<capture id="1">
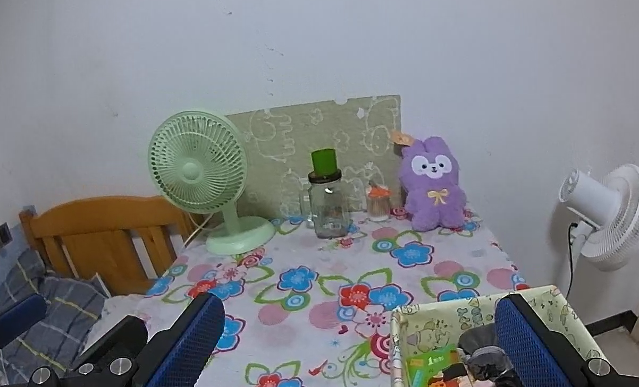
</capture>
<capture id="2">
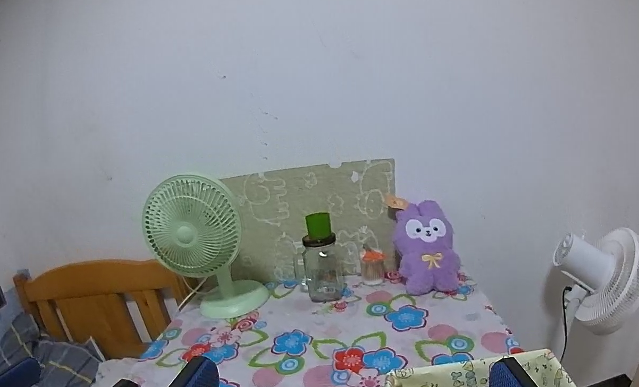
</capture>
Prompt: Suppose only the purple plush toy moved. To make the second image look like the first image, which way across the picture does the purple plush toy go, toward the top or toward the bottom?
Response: Toward the top

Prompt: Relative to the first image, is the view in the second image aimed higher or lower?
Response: Higher

